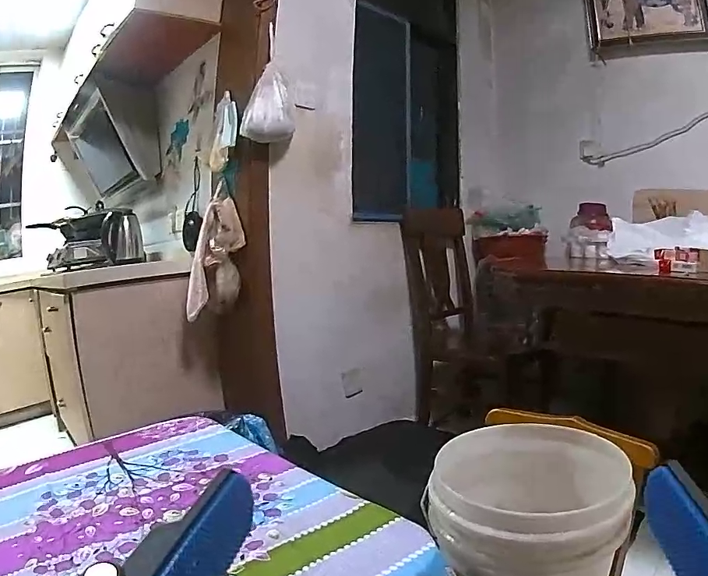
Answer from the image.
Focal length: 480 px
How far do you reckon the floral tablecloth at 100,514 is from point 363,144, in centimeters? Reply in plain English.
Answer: It comes to 156 cm.
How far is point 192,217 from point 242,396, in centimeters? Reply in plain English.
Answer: Estimated: 68 cm.
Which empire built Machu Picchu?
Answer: The Inca Empire
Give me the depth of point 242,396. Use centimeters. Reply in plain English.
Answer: Around 155 cm.
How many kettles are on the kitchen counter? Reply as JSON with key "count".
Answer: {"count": 1}
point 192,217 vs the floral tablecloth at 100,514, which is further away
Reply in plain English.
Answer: Probably point 192,217.
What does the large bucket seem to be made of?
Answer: It seems to be made of plastic.
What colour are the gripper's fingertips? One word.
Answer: Blue
